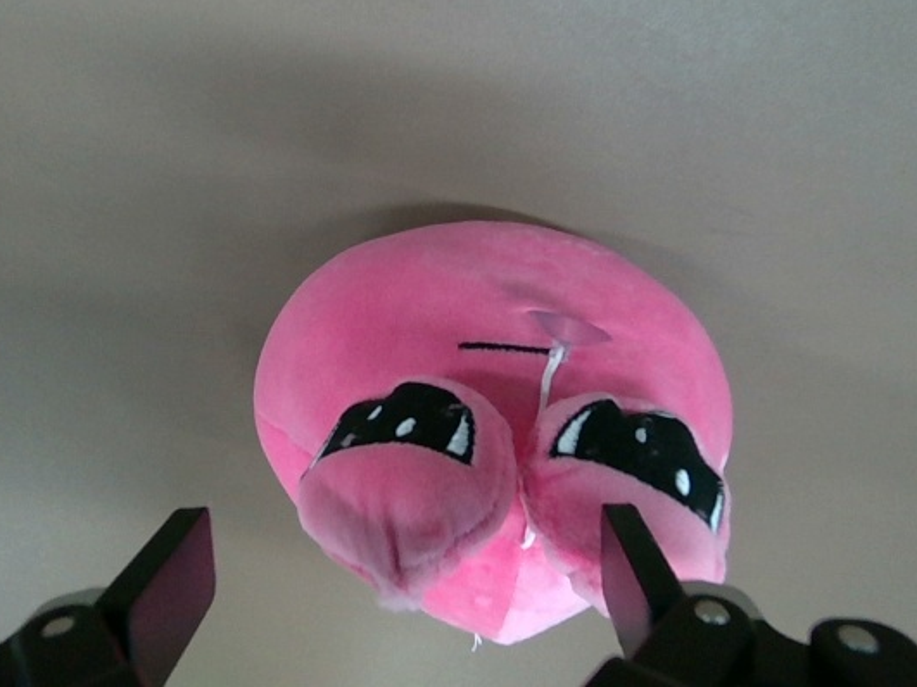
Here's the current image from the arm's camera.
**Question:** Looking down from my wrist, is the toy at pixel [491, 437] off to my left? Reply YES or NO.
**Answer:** NO

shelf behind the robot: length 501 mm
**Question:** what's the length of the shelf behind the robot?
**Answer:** The shelf behind the robot is 501 mm long.

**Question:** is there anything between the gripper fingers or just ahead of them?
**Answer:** Yes, there's a soft toy just ahead of the fingers.

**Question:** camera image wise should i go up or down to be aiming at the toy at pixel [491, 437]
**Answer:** Up

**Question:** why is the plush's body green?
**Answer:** It's not green, it's pink.

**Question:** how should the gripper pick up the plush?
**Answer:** Close gently on its soft body and avoid pulling on the loose string or suction cup.

